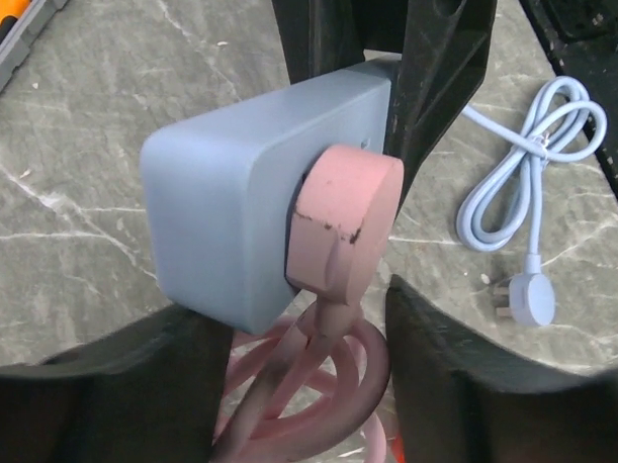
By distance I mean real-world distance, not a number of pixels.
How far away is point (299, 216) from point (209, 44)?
0.34m

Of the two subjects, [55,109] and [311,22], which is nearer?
[311,22]

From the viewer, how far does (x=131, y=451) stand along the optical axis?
0.07 m

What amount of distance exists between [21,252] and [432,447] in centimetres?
33.5

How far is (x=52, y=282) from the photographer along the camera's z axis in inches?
12.49

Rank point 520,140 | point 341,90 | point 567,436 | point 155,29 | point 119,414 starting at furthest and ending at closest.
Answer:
point 155,29 → point 520,140 → point 341,90 → point 119,414 → point 567,436

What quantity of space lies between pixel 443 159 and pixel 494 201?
5.3 cm

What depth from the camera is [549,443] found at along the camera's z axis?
0.04m

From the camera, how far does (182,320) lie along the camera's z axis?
101mm

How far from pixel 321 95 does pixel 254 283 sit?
54 millimetres

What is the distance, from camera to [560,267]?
331 millimetres

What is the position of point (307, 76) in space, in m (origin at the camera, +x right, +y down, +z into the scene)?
(0.000, -0.055, 0.155)

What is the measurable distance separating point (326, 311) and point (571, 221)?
315 millimetres

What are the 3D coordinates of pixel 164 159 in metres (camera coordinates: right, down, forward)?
(-0.027, -0.013, 0.082)

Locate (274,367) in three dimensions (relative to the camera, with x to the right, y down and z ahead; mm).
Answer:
(-9, 38, 122)

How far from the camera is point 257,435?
12.4cm

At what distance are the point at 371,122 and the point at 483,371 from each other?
8.4cm

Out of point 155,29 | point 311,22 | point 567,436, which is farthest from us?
point 155,29

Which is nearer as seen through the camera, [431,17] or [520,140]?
[431,17]

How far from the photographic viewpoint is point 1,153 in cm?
34.3

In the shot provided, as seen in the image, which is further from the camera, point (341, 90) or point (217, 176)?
point (341, 90)

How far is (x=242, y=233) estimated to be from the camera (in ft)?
0.27

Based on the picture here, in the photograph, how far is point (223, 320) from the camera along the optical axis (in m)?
0.10
